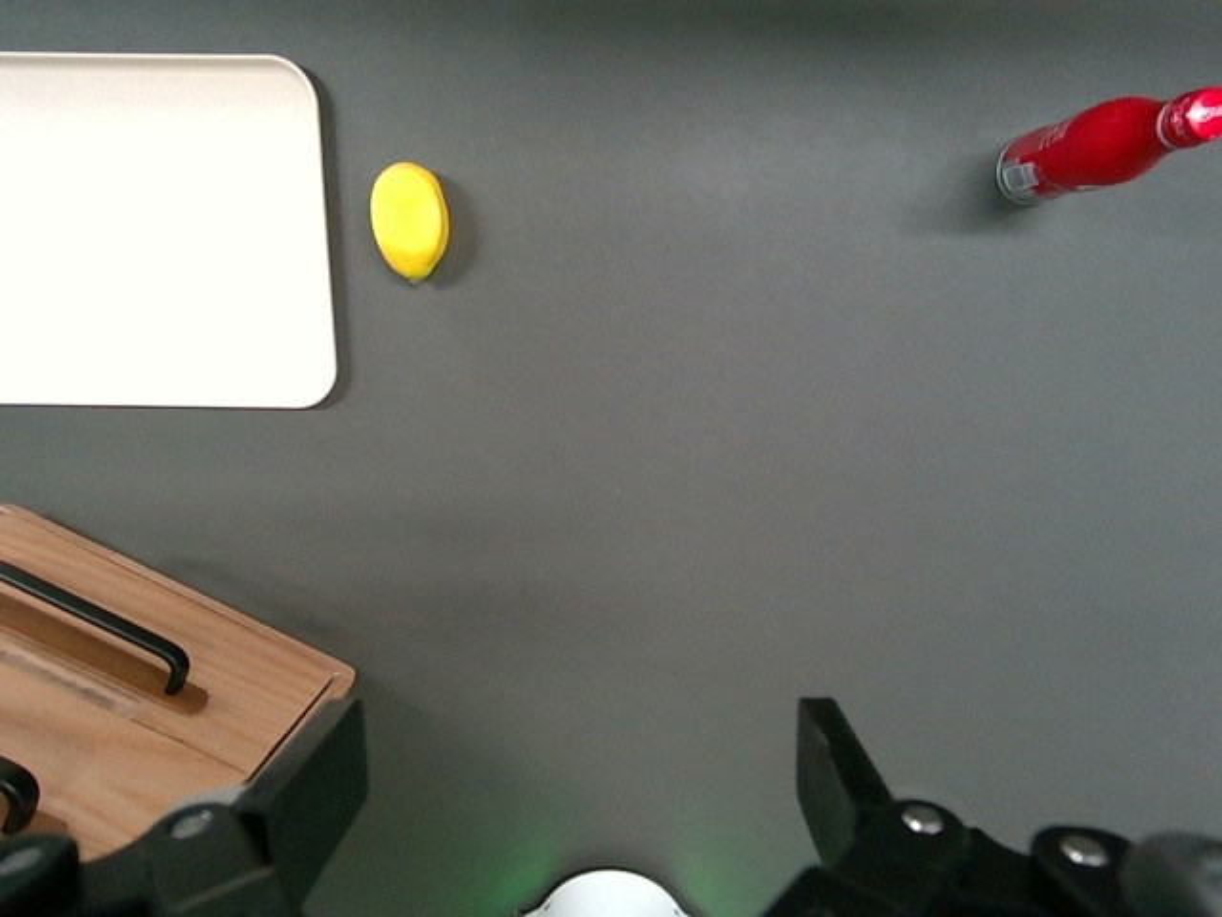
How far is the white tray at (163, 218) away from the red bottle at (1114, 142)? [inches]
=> 26.6 inches
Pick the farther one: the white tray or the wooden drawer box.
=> the white tray
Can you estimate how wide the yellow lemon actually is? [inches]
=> 2.2 inches
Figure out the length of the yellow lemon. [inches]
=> 3.3 inches
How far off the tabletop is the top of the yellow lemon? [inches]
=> 1.7 inches
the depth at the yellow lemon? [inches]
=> 21.4 inches
